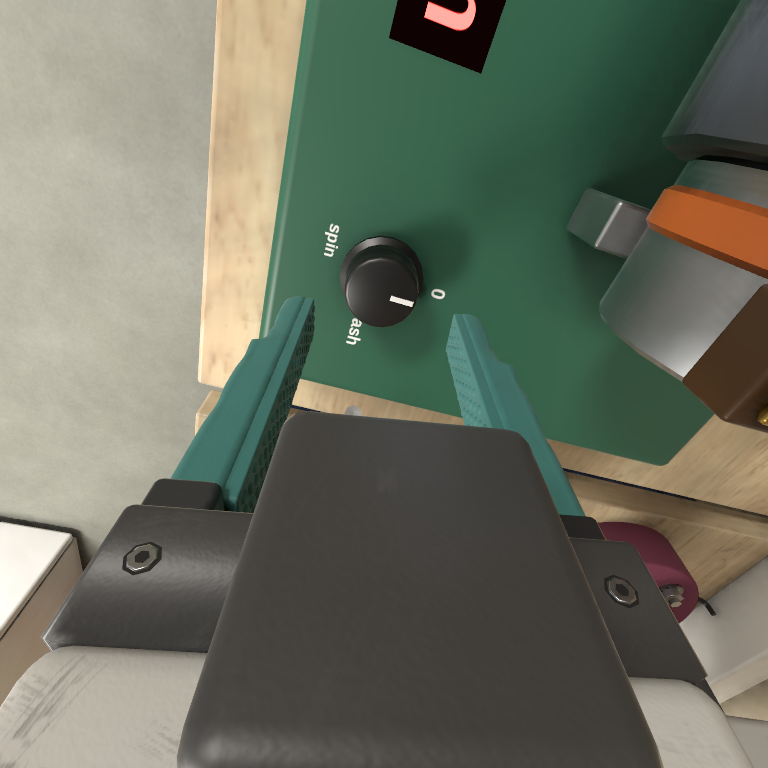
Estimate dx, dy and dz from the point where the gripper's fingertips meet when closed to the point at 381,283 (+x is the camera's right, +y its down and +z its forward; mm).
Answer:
(-1, -23, 27)

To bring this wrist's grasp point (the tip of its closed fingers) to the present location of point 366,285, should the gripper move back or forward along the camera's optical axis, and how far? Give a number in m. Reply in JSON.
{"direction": "forward", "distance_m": 0.028}

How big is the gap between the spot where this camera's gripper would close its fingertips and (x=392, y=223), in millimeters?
66

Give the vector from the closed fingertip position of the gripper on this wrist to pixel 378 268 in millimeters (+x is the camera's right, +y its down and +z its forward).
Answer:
(-2, -29, 23)

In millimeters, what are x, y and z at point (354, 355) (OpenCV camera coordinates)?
(-18, -17, 245)

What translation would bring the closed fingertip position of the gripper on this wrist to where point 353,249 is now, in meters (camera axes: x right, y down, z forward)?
(-0.015, -0.043, 0.039)

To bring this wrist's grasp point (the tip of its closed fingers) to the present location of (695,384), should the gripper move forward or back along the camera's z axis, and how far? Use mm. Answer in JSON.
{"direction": "back", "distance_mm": 51}

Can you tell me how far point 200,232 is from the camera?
112.4 centimetres

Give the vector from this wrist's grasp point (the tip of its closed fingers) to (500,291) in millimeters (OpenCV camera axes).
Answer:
(64, -26, 55)

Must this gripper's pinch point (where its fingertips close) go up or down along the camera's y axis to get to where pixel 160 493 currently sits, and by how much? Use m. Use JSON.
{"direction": "down", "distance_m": 0.044}

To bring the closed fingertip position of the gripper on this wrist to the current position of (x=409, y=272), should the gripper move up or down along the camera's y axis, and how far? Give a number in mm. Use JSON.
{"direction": "up", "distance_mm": 28}

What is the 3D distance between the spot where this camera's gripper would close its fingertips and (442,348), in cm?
8.3

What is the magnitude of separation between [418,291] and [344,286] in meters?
0.039

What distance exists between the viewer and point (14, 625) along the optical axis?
155.4 cm

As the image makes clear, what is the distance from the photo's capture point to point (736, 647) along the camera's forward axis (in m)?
0.440

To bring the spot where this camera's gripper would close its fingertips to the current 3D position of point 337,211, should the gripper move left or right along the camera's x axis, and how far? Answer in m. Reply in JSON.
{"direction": "left", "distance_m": 0.022}

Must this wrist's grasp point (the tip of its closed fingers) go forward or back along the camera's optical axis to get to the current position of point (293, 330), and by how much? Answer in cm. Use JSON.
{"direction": "back", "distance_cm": 3.1}

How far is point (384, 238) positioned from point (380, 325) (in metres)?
0.043

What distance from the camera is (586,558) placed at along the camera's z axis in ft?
0.207

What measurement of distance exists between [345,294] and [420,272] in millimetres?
42
